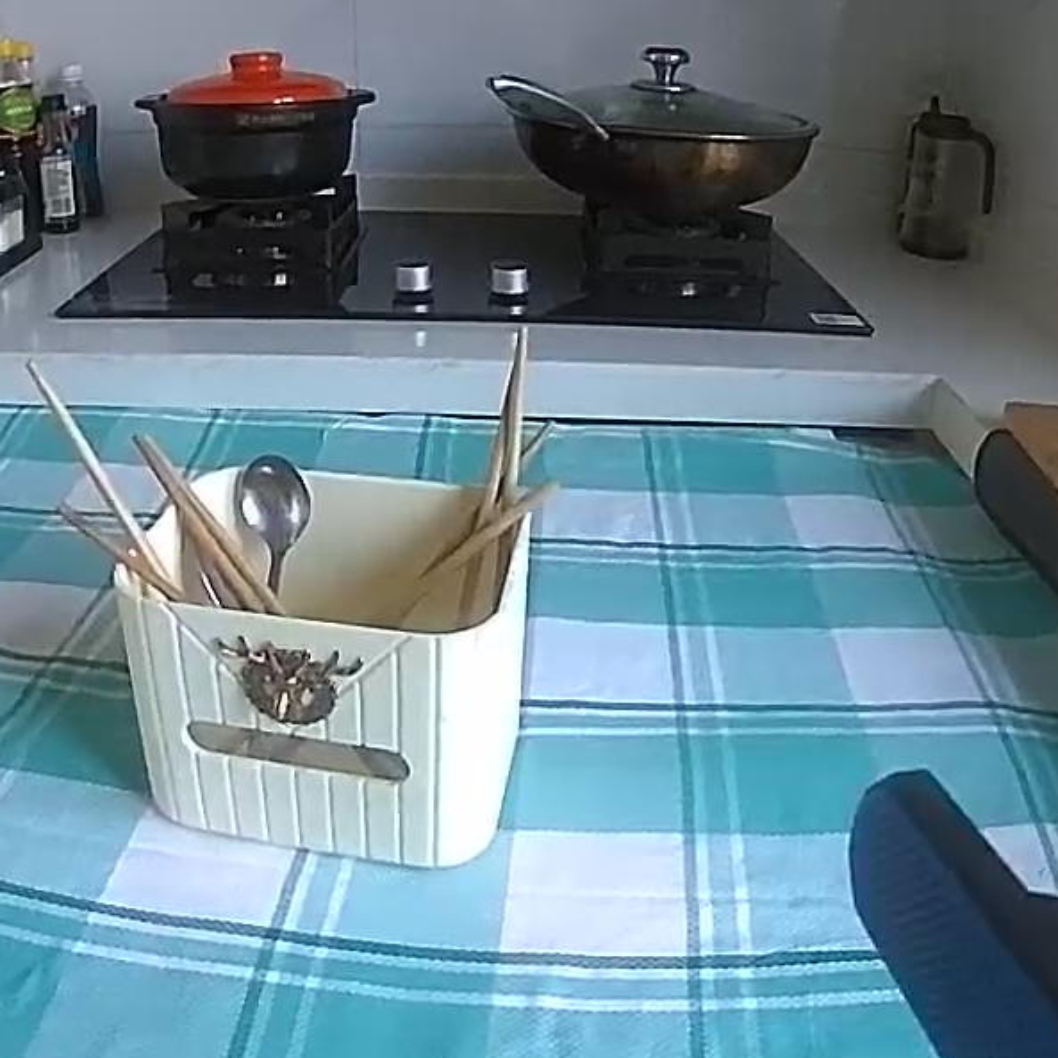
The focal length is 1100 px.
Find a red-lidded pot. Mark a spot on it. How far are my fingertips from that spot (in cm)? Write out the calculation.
Where the fingertips would meet: pixel (403, 751), depth ≈ 12.9 cm
Red-lidded pot: pixel (259, 129), depth ≈ 105.6 cm
Forward = object depth - fingertip depth = 105.6 - 12.9 = 92.7 cm
Right of the fingertips ≈ -13.5 cm
Down from the fingertips ≈ -35.4 cm
Total distance = sqrt(forward^2 + right^2 + down^2) = sqrt(92.7^2 + (-13.5)^2 + (-35.4)^2) = 100.1 cm
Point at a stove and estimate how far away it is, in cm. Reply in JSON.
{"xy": [309, 257], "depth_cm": 110.7}
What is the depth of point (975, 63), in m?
1.158
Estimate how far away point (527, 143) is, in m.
1.084
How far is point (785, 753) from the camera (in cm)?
51.2
